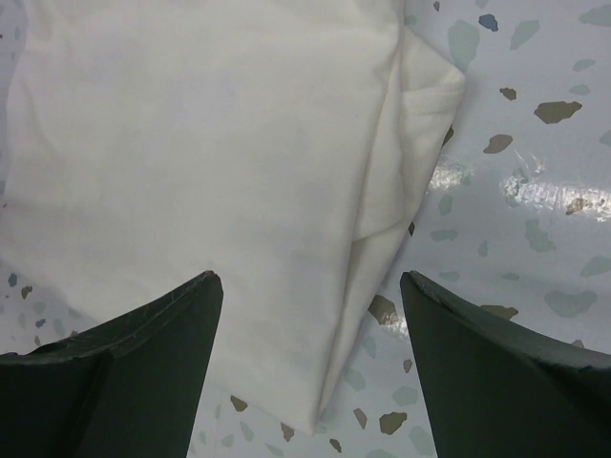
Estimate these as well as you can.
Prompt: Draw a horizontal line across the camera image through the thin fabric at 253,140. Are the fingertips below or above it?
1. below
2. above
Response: 1

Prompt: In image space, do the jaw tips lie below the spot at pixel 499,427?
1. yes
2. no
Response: 2

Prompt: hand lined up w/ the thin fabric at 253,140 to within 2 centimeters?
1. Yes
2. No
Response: 2

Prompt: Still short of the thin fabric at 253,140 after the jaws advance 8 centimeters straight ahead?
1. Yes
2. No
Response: 1

